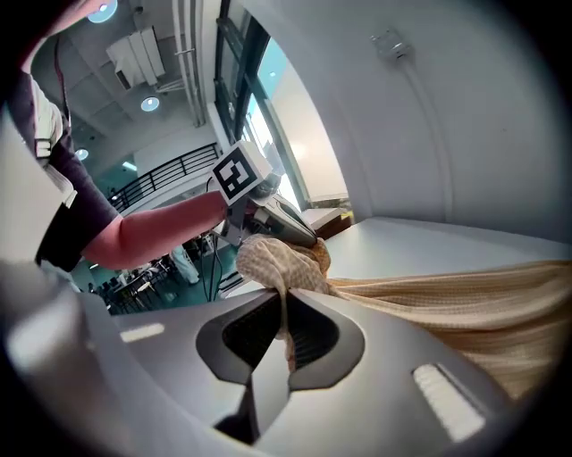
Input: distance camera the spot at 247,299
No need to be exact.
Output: 8 centimeters, roughly.
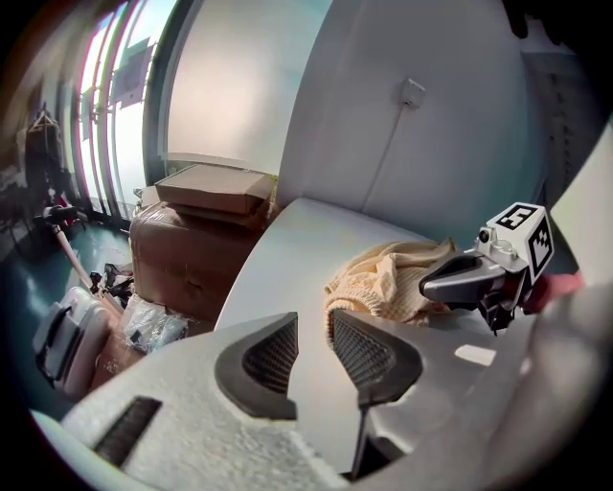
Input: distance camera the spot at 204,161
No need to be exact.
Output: 70 centimeters, roughly.
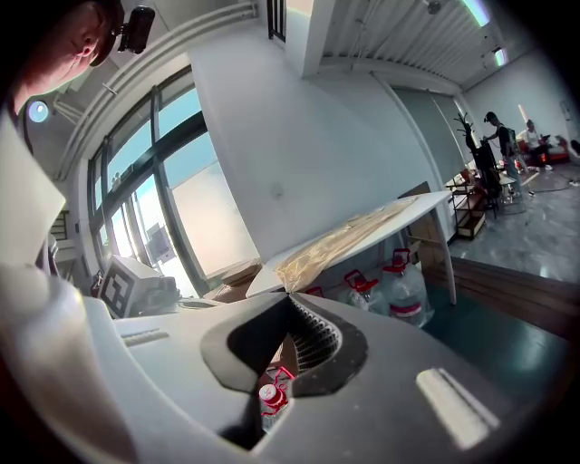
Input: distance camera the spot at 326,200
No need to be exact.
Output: 116 centimeters, roughly.
